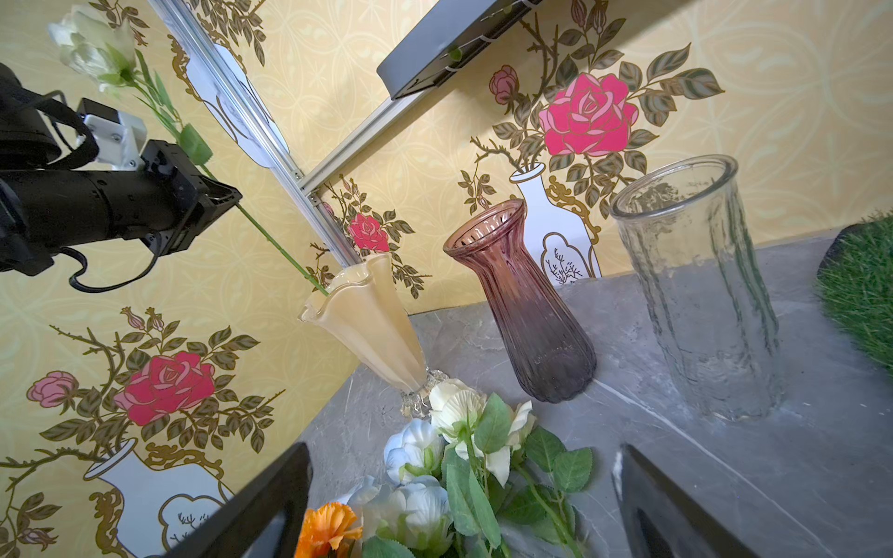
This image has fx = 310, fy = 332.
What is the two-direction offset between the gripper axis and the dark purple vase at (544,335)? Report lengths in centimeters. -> 9.4 right, 11.7 down
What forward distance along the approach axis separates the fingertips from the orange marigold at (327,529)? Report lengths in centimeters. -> 7.2
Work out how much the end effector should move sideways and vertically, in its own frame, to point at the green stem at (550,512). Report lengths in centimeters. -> 8.0 right, 20.1 down
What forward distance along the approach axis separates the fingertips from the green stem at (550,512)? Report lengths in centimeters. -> 9.8
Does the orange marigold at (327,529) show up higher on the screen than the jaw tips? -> no
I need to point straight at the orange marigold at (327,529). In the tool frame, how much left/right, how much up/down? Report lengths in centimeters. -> 10.1 left, 18.0 down
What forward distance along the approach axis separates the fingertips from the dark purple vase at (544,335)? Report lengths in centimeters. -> 22.1
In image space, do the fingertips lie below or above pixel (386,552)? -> above
